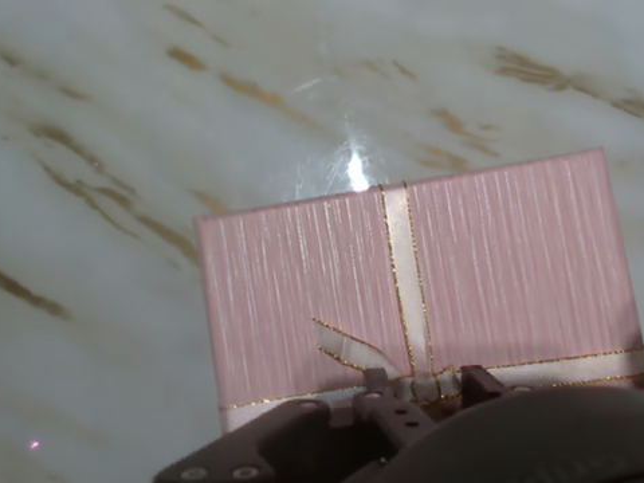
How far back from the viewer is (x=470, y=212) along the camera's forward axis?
173mm

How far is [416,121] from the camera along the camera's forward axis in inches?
11.66

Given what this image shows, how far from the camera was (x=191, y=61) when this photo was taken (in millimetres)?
301

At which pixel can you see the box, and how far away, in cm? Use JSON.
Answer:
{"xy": [313, 281], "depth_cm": 17.4}

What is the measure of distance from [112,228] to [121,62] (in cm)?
8.3

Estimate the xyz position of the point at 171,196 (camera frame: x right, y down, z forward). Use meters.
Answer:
(-0.074, -0.022, 0.296)

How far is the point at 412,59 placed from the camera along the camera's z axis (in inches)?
11.76

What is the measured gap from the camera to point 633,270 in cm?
28.8

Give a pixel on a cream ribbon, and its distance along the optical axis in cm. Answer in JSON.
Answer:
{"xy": [400, 255], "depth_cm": 17.3}

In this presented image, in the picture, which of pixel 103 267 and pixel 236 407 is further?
pixel 103 267

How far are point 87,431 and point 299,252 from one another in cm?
17.6

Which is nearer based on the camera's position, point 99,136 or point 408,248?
point 408,248

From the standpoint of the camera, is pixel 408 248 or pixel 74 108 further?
pixel 74 108

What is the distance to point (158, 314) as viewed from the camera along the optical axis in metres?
0.291

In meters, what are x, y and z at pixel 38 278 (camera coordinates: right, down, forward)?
(-0.137, 0.018, 0.294)

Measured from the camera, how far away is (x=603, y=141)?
0.961 ft

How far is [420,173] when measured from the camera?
294mm

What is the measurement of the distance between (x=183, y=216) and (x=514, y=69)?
17.7 cm

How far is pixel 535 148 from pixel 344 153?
0.092m
